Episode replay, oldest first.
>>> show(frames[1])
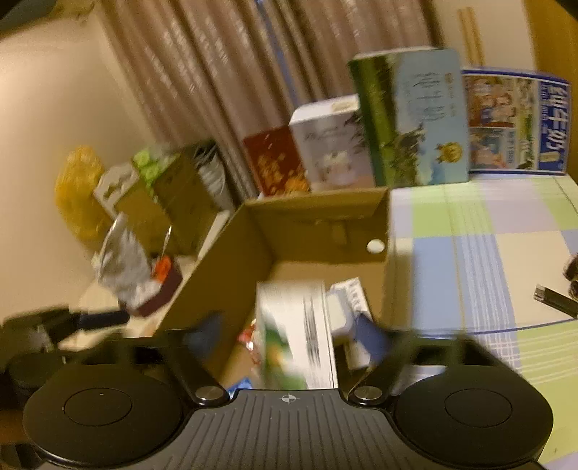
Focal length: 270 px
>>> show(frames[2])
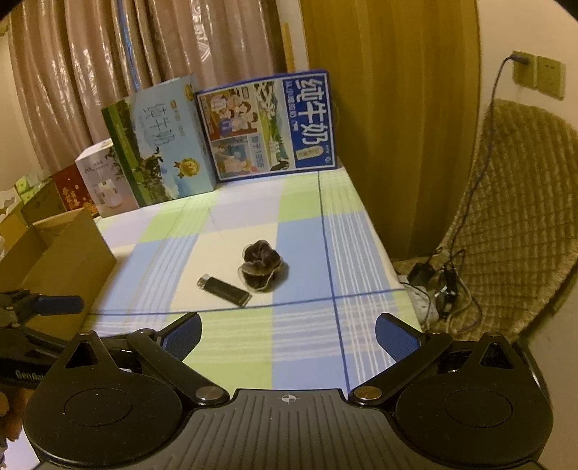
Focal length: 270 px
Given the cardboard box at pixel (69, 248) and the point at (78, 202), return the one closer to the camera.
the cardboard box at pixel (69, 248)
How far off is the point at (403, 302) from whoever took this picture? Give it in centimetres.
30.1 centimeters
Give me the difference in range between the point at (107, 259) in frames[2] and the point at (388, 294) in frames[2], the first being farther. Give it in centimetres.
10.5 centimeters
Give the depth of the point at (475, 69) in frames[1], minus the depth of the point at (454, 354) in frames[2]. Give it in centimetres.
25.7 centimeters
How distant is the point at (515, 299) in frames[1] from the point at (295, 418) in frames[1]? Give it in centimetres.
36.7 centimeters
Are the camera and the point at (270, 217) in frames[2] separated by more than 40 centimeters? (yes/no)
yes
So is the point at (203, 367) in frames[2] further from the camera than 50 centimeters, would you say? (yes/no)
no
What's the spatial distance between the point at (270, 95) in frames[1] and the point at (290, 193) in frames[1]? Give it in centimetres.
99.2 centimeters
